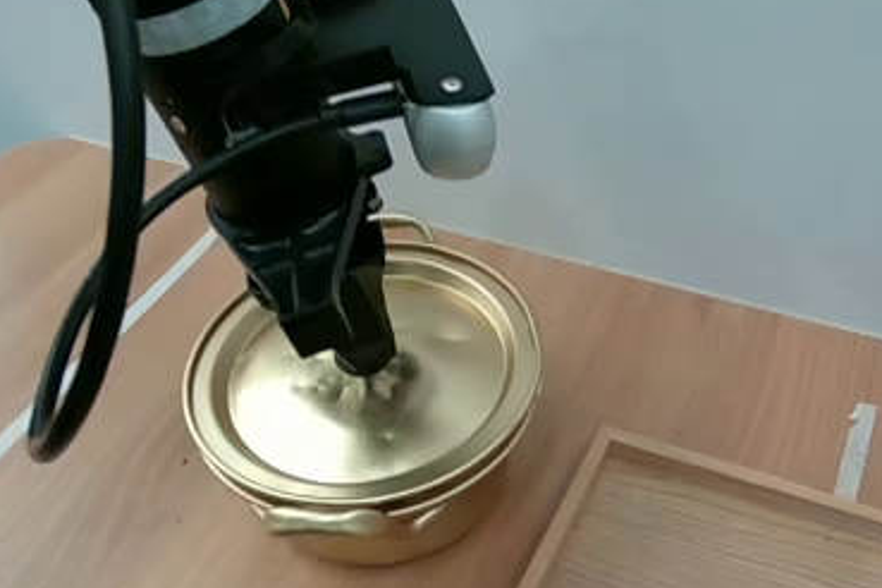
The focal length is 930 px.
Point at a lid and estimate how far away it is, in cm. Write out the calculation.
Pixel: (295, 429)
Opposite edges: (196, 441), (532, 325)
Span in pixels = √((532 - 196)² + (441 - 325)²) = 355 px
Physical span ≈ 17.0 cm
Distance from the camera = focal length · physical span / span in pixels = 930 · 17.0 / 355 = 44.5 cm
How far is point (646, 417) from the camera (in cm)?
53.2
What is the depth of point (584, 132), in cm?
54.7
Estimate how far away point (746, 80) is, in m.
0.48
